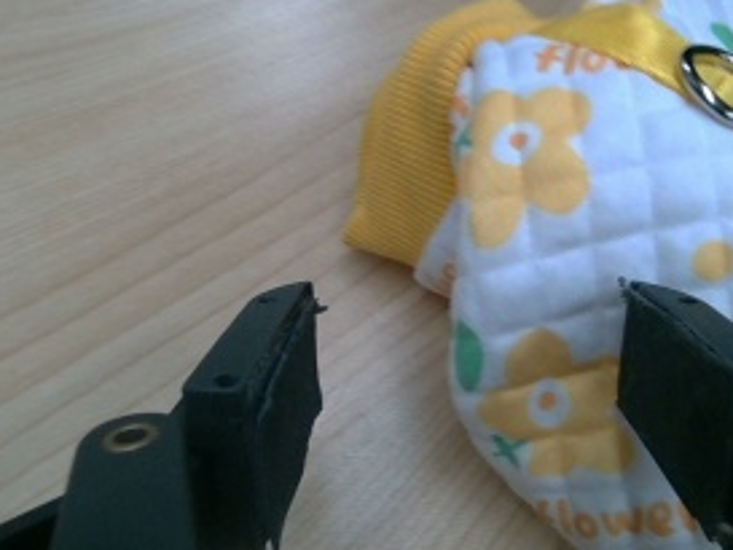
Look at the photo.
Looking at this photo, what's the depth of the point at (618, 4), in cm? It's roughly 12.6cm from the lens.
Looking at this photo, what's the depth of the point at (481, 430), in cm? It's roughly 11.3cm from the lens.
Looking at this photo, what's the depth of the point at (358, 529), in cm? It's roughly 12.7cm from the lens.
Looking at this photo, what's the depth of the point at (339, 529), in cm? It's roughly 12.7cm from the lens.
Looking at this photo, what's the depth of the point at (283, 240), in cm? It's roughly 16.7cm from the lens.
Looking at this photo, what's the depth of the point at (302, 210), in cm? It's roughly 17.3cm from the lens.
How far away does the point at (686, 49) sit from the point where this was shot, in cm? Estimated at 11.2cm.
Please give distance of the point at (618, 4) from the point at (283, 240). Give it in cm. Looks like 10.2cm.
